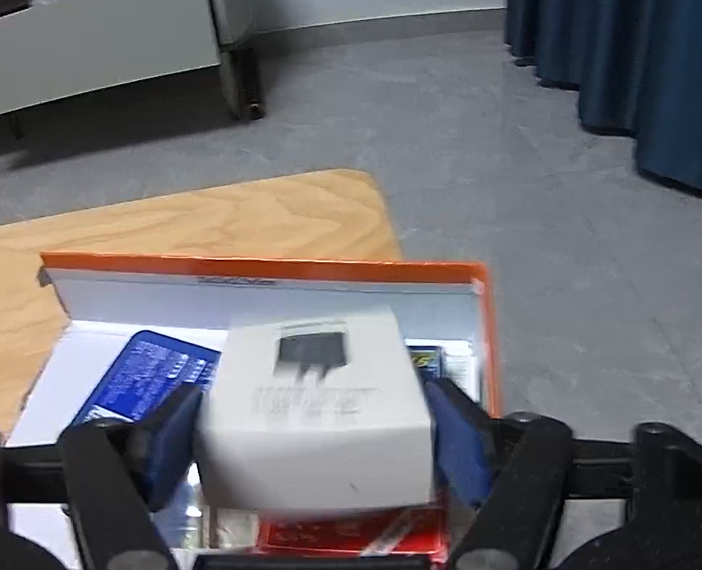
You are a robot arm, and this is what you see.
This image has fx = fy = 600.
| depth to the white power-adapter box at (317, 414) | 116 millimetres |
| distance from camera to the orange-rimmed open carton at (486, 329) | 232 millimetres |
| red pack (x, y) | (349, 534) |
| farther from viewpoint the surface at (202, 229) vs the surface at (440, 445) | the surface at (202, 229) |
